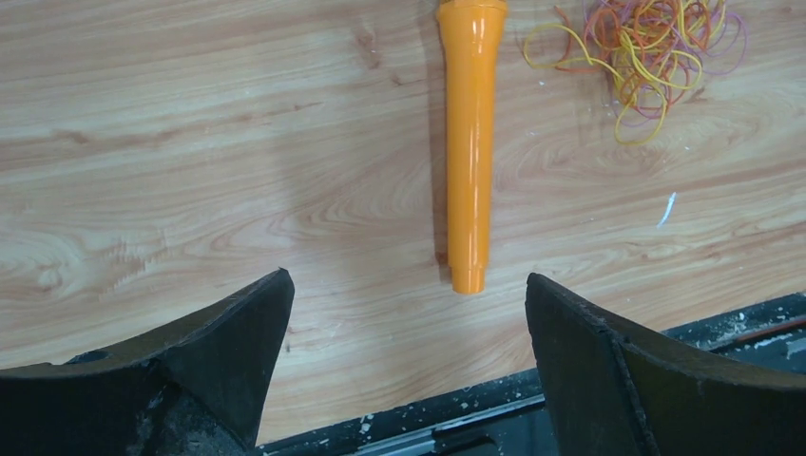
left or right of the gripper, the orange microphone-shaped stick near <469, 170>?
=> Right for the orange microphone-shaped stick near <469, 170>.
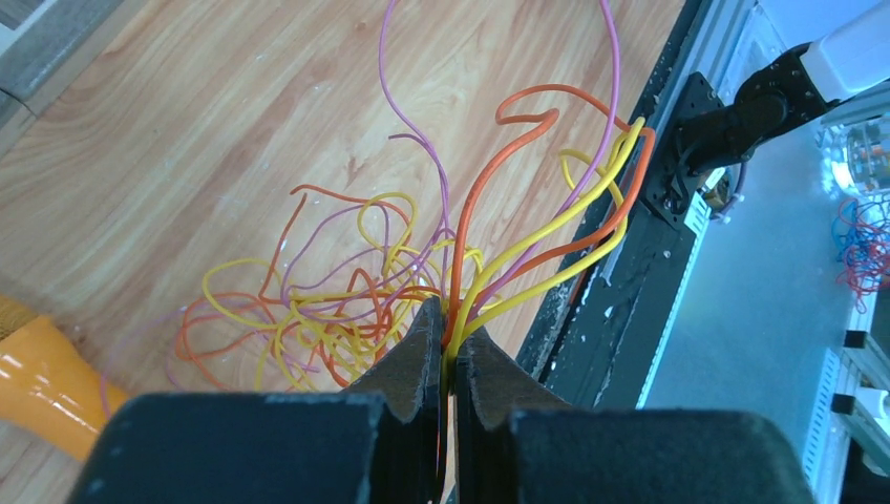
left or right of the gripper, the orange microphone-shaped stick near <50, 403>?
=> Left for the orange microphone-shaped stick near <50, 403>.
